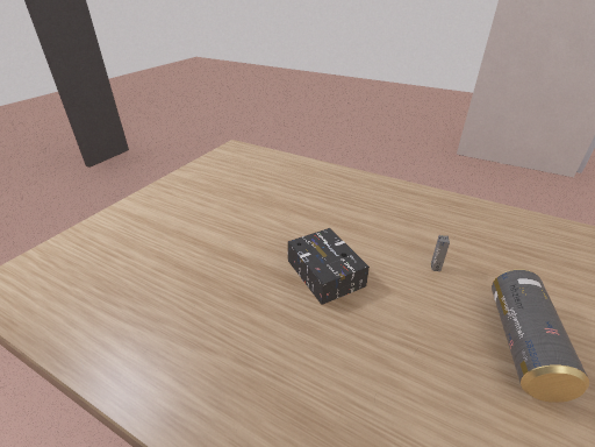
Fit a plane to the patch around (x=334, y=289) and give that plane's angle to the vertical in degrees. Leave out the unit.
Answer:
0
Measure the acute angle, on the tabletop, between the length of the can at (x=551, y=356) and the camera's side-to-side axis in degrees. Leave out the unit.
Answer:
78
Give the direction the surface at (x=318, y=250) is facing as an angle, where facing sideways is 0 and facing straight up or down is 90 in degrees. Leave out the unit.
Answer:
90
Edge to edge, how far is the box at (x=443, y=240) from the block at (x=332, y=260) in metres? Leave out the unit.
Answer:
0.097
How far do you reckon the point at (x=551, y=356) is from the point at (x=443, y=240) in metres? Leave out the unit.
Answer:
0.173
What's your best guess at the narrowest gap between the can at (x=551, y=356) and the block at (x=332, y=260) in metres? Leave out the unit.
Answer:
0.146
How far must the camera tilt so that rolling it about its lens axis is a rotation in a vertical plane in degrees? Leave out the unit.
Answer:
35
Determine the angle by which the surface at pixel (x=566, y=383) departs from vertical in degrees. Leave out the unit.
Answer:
0
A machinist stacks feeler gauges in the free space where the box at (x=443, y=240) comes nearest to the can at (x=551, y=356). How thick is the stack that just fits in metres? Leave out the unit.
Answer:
0.062
